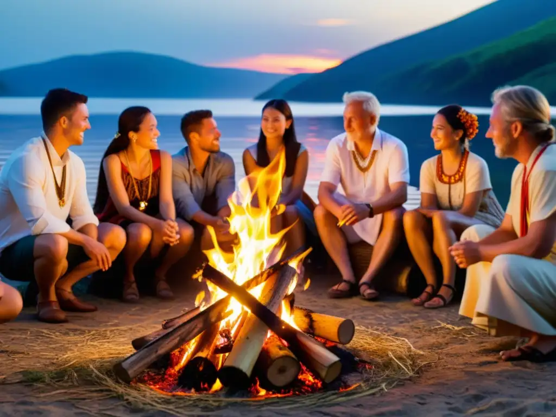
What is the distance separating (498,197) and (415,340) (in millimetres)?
11439

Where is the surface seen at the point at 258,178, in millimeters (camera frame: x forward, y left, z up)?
(6145, 172, 257)

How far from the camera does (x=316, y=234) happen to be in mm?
6676

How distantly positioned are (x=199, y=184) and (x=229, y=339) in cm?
287

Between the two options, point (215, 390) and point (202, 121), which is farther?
point (202, 121)

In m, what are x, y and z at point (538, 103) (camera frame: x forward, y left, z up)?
(4.10, -1.51, 0.61)

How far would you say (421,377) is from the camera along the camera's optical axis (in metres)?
3.84

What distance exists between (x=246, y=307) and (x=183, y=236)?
2.34 meters

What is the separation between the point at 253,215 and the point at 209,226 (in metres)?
1.11

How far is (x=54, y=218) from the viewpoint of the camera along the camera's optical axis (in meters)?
5.16

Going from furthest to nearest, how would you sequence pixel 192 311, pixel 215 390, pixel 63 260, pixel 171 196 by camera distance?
pixel 171 196, pixel 63 260, pixel 192 311, pixel 215 390

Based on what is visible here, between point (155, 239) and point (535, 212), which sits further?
point (155, 239)

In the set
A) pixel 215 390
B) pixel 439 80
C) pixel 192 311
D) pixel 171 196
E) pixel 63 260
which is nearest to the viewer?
pixel 215 390

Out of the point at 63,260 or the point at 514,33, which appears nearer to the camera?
the point at 63,260

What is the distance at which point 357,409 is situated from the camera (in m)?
3.32

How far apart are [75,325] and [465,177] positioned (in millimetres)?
3323

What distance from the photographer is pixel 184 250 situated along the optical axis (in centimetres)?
618

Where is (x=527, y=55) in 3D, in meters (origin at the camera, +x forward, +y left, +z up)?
(18.48, -6.51, 4.00)

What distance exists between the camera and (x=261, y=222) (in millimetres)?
4727

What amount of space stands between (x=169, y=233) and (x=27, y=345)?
66.2 inches

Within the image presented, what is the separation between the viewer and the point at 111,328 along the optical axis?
199 inches

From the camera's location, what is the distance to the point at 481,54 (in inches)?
712

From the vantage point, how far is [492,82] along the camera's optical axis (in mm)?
17859
